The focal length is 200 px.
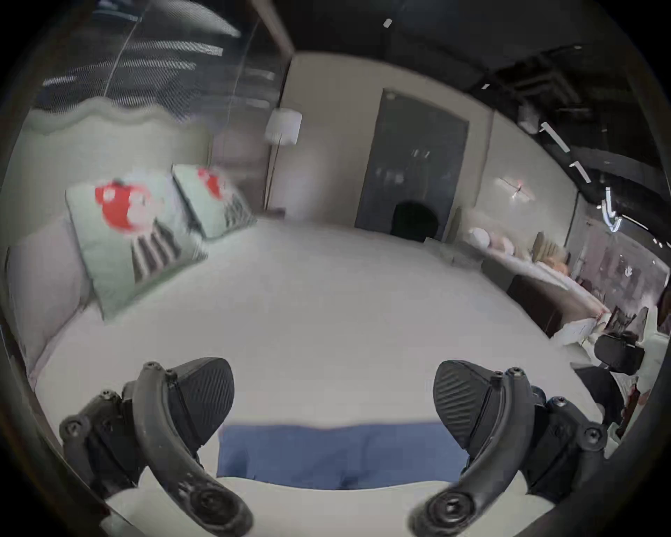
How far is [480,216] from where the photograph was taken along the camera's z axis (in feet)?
8.179

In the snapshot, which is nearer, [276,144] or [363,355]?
[363,355]

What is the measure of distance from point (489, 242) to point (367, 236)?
7.343 ft

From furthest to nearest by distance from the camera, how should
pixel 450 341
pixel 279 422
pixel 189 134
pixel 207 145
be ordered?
pixel 207 145, pixel 189 134, pixel 450 341, pixel 279 422

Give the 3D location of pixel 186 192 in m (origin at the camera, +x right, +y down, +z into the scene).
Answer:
(-0.649, -0.327, 0.663)

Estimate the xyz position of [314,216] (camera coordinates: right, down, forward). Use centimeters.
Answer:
(-31.8, -74.8, 279.6)

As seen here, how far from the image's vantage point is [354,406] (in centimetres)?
27.1

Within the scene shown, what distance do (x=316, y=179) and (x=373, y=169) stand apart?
0.801 meters

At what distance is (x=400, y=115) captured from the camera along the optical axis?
215.2 centimetres

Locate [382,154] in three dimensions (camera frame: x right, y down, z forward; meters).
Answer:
(0.649, -1.581, 2.420)

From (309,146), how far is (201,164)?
5.740ft

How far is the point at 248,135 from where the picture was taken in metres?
1.687

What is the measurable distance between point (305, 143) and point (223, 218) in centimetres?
215.8

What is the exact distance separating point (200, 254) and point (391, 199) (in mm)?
2648

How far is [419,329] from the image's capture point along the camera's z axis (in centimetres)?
47.4

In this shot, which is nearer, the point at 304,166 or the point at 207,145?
the point at 207,145

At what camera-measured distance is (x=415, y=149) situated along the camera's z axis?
2357 mm

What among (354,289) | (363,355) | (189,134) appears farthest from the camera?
(189,134)

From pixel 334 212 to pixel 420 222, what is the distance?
1301 mm

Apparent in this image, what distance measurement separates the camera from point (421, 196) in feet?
8.720

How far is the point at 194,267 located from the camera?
0.535 m

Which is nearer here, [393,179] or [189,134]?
[189,134]

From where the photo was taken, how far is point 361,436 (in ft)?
0.724
